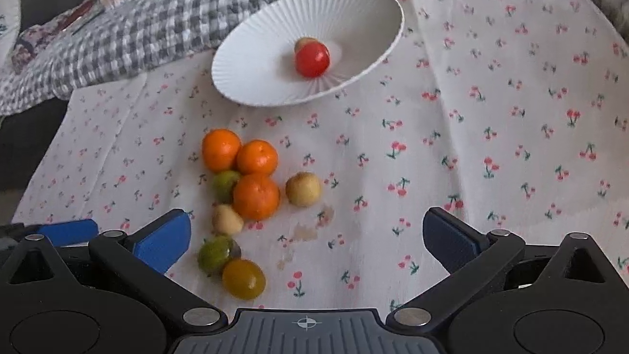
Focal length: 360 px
1. If rows were numbered upward starting from the bottom edge, which of the small tan fruit seen at column 303, row 188 or the red tomato seen at column 311, row 62 would be in a higher-numbered row?
the red tomato
2. To drag a selection box from the center of the green fruit seen at column 223, row 182 to the center of the red tomato seen at column 311, row 62 in top-origin pixel coordinates, would the y displacement be negative or positive?
negative
